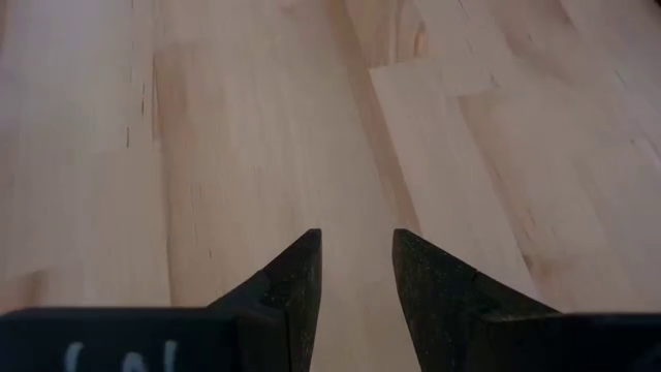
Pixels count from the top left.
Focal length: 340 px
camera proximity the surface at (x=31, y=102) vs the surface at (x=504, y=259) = the surface at (x=504, y=259)
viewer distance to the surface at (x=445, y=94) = 20 cm
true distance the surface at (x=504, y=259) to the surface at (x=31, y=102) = 30 cm
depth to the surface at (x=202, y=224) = 18 cm
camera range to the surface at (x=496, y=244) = 17 cm
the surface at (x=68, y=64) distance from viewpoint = 23 cm
